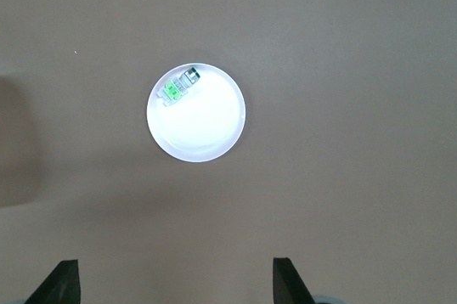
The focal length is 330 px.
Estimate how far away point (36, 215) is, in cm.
66.8
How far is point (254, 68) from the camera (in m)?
0.619
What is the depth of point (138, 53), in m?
0.619
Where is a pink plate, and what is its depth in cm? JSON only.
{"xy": [196, 113], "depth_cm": 63.1}
